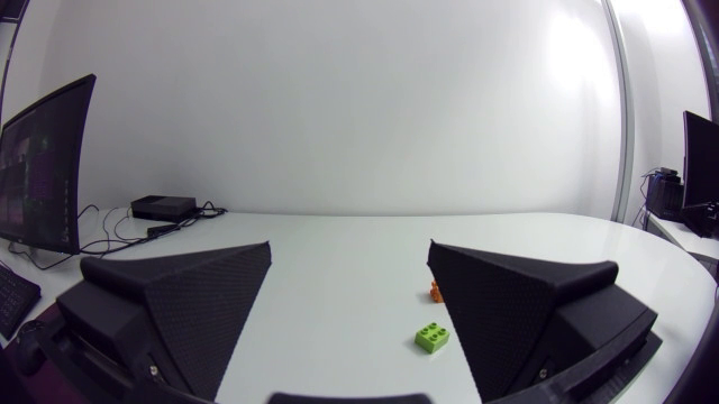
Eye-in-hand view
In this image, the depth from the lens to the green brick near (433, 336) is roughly 257 mm.
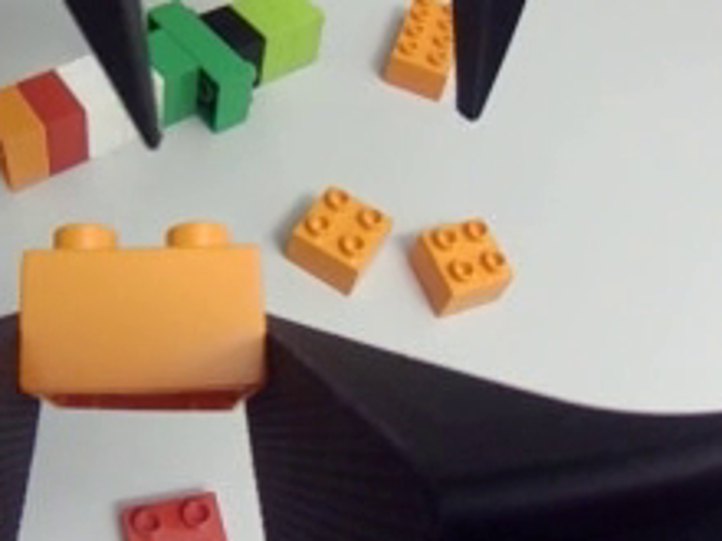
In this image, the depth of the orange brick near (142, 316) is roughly 98 mm.
